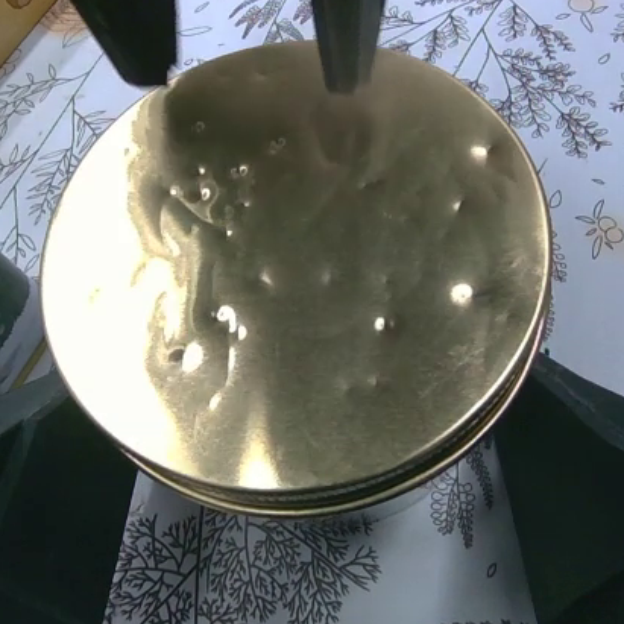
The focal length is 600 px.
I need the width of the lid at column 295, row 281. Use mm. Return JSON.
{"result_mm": 79}
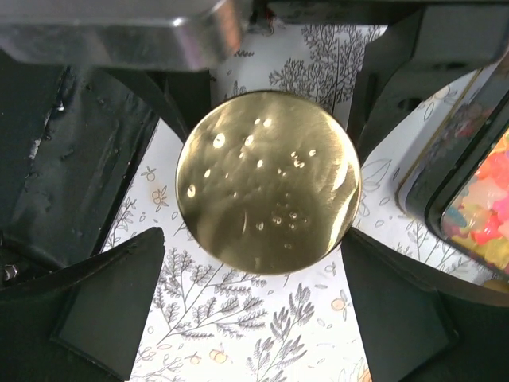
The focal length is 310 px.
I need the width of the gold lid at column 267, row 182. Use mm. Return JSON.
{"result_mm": 79}
